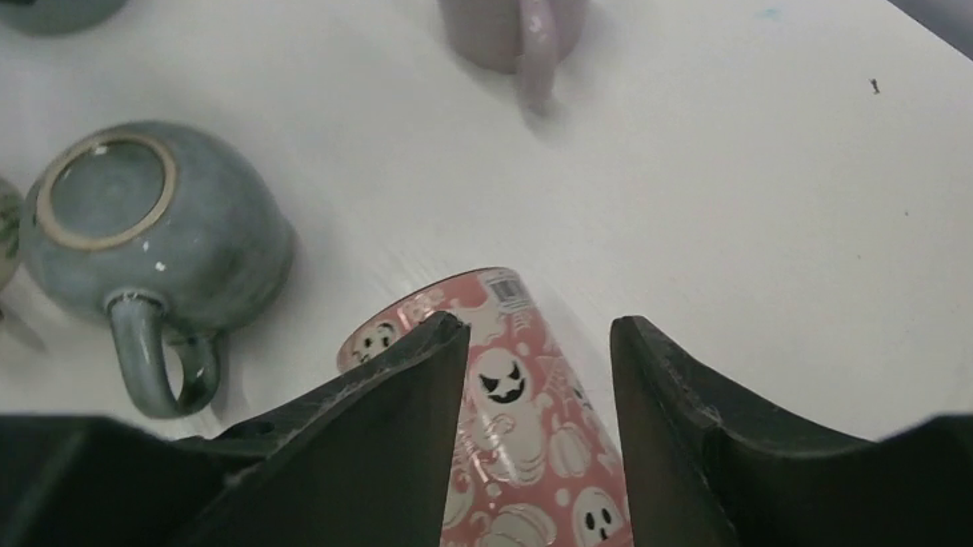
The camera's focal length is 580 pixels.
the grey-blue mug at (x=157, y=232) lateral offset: Left: 15 centimeters.
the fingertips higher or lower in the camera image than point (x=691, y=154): Lower.
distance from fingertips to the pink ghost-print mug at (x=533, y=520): 8 centimeters.
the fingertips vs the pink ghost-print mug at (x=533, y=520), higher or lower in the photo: Higher.
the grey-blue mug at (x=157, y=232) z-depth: 22 centimeters.
